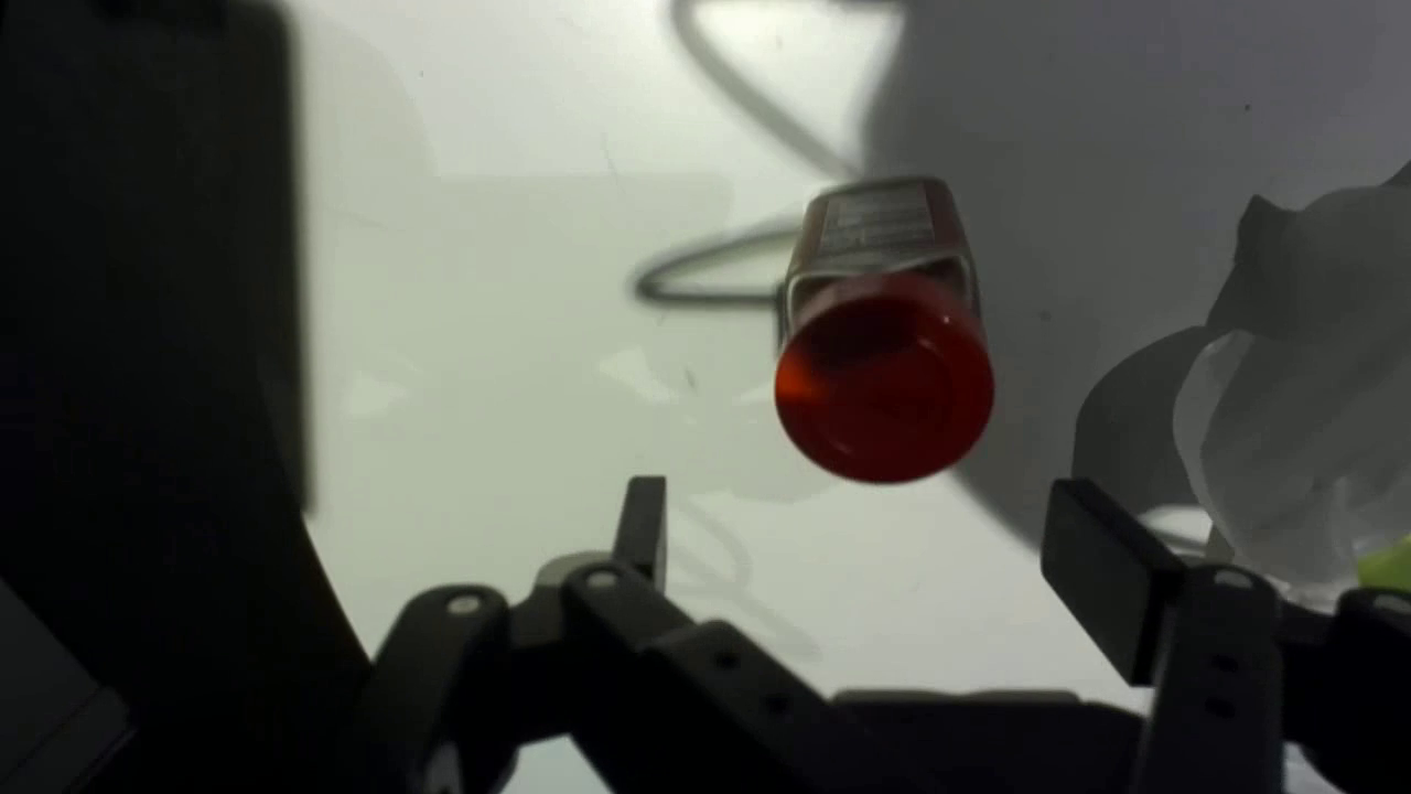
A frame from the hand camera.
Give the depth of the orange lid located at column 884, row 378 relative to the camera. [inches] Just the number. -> 6.3
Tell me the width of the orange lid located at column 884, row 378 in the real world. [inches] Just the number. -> 1.7
